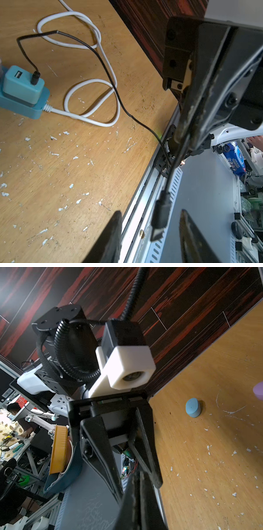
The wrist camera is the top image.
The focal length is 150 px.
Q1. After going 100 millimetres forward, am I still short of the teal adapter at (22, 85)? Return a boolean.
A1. true

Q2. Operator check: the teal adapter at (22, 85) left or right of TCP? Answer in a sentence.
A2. The lateral correction needed for the teal adapter at (22, 85) is to the left.

